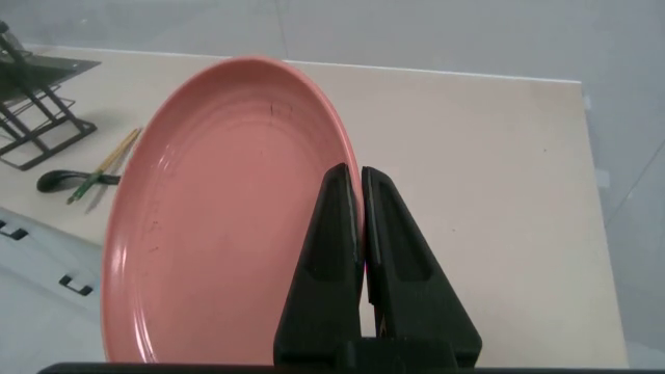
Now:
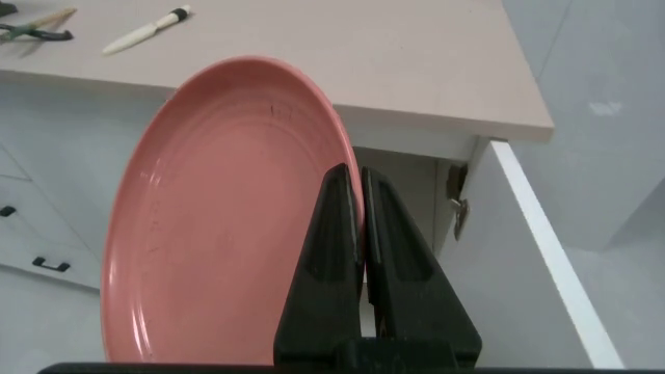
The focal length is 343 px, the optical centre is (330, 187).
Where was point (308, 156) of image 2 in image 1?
moved
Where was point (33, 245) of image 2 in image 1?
hidden
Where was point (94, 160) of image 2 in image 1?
hidden
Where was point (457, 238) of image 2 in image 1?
out of view
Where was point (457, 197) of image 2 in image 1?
out of view
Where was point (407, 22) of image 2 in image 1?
[466, 156]
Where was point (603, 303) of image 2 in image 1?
out of view
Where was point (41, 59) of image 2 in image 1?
[103, 222]
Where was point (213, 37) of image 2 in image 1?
hidden
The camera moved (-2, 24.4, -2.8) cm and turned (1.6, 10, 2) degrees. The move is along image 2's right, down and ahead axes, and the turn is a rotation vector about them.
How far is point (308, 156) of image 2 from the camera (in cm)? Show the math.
Match in image 1: it moved, so can't triangulate
Estimated depth ≈ 14.0 cm
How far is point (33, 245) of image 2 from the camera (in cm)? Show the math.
Match in image 1: hidden, so can't triangulate
Estimated depth ≈ 86.7 cm
